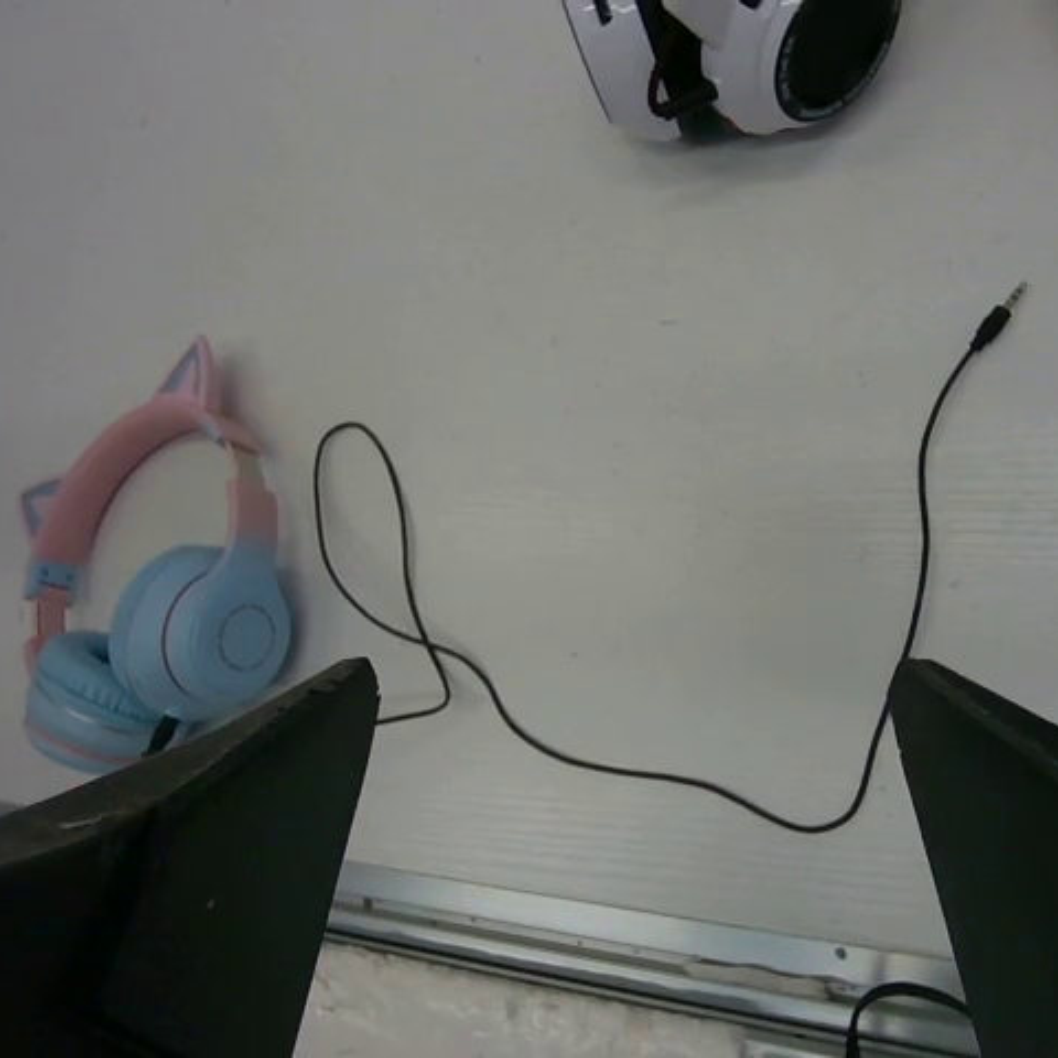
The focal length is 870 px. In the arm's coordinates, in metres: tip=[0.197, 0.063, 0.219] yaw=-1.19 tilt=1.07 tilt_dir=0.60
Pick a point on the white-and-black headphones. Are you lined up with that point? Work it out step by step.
White-and-black headphones: pixel (765, 65)
Spot straight below the gripper: (839, 683)
Error right in the picture ≈ -0.006 m
Error up in the picture ≈ 0.239 m
Picture right, in the arm's axes = (cos(yaw), sin(yaw)) = (cos(-1.19), sin(-1.19)) = (0.372, -0.928)
Picture up, in the arm's axes = (-sin(yaw), cos(yaw)) = (0.928, 0.372)
Move = error right × picture right + error up × picture up = -0.006 × (0.372, -0.928) + 0.239 × (0.928, 0.372) = (0.220, 0.094) m
Target = tip + move = (0.197, 0.063) + (0.220, 0.094) = (0.417, 0.157) m
Distance to move = √(0.220² + 0.094²) = 0.239 m
Lined up (within 0.02 m)? 0.239 ≥ 0.02, so no
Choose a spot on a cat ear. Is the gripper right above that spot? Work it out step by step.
Cat ear: pixel (192, 380)
Spot straight below the gripper: (839, 683)
Error right in the picture ≈ -0.356 m
Error up in the picture ≈ 0.175 m
Picture right, in the arm's axes = (cos(yaw), sin(yaw)) = (cos(-1.19), sin(-1.19)) = (0.372, -0.928)
Picture up, in the arm's axes = (-sin(yaw), cos(yaw)) = (0.928, 0.372)
Move = error right × picture right + error up × picture up = -0.356 × (0.372, -0.928) + 0.175 × (0.928, 0.372) = (0.030, 0.395) m
Target = tip + move = (0.197, 0.063) + (0.030, 0.395) = (0.227, 0.458) m
Distance to move = √(0.030² + 0.395²) = 0.396 m
Lined up (within 0.02 m)? 0.396 ≥ 0.02, so no
